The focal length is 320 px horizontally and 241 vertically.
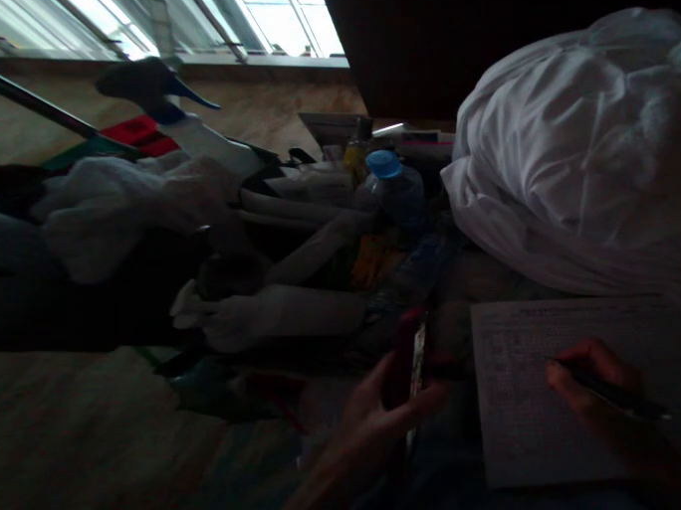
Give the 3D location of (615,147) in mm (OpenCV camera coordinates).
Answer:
(176, -98, 159)

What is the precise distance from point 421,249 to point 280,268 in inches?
6.75

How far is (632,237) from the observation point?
0.174 meters

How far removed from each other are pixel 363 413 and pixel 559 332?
0.226 m

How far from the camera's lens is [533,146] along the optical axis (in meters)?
0.201

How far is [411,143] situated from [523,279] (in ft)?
1.080

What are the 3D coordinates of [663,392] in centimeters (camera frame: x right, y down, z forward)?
(30.7, 18.8, 22.8)

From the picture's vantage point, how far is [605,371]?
21.3 centimetres

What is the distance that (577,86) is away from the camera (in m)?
0.185

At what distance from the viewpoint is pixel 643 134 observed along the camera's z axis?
0.146 m

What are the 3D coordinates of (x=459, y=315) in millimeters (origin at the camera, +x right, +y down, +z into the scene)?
(153, 110, 404)

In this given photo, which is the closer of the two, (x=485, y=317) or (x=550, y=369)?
(x=550, y=369)

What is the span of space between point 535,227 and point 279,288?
0.939ft

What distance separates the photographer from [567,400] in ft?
0.730

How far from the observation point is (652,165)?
14.6 cm

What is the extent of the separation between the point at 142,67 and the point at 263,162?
0.517 feet

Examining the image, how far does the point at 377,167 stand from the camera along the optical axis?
32.9 cm

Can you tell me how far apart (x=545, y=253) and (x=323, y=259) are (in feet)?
0.924

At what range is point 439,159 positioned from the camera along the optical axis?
0.473m
